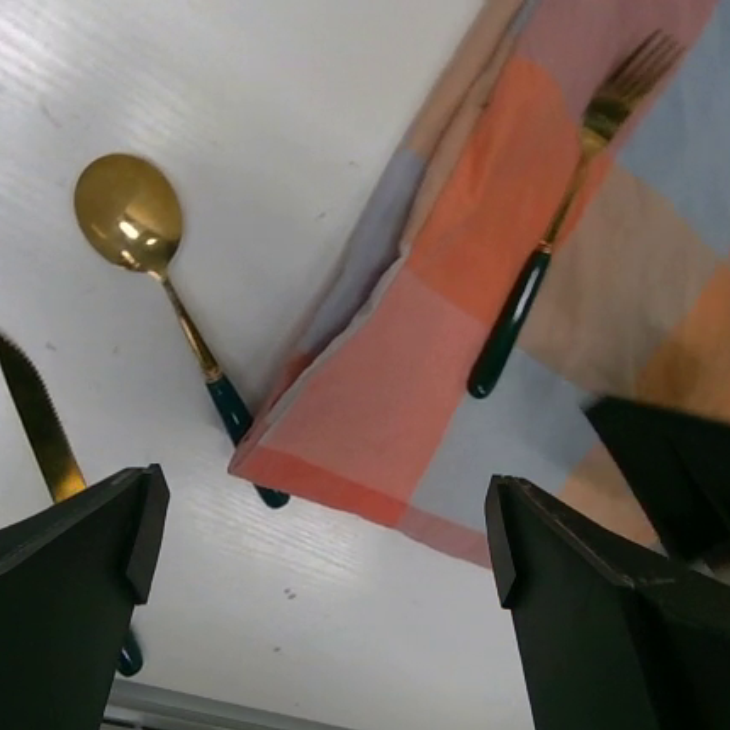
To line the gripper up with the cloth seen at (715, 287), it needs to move 219 mm to the right.
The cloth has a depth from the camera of 388 mm.
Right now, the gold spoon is 177 mm from the gripper tips.
